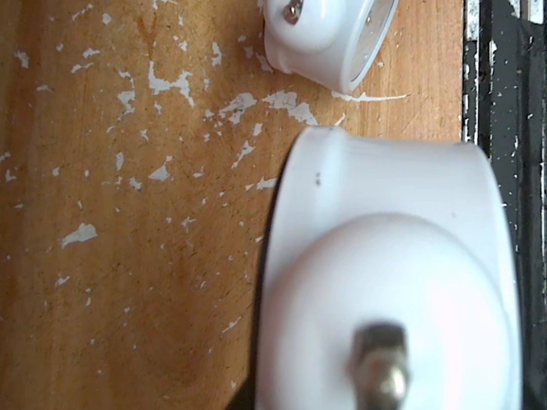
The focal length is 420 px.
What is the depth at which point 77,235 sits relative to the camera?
279mm

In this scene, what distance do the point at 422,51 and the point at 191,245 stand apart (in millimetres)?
186

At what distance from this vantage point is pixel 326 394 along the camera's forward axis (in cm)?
6.6

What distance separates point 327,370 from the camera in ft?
0.22

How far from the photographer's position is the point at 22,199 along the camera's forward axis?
11.07 inches

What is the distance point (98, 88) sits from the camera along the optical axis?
0.909 ft

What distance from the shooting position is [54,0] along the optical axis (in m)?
0.28

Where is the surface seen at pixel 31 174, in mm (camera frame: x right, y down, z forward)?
(-131, -19, 281)

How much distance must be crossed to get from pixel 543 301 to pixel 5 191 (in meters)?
0.33

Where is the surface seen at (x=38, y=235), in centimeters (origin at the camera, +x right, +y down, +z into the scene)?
(-12.5, 1.3, 28.1)

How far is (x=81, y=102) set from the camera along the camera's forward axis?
278mm

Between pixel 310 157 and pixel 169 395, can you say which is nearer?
pixel 310 157

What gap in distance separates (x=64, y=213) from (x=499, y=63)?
28.4cm

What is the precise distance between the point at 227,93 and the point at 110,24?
3.07 inches

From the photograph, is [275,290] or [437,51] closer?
[275,290]

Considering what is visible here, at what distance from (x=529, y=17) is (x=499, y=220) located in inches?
10.21

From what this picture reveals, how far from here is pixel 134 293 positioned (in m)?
0.28

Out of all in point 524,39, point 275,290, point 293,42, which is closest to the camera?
point 275,290

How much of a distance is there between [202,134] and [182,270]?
0.08 m

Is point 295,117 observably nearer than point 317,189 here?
No

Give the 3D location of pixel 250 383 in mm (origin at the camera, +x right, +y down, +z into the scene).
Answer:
(-3, 31, 89)

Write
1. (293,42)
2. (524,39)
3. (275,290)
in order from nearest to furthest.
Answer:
(275,290), (293,42), (524,39)

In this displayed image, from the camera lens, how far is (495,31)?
0.26 meters
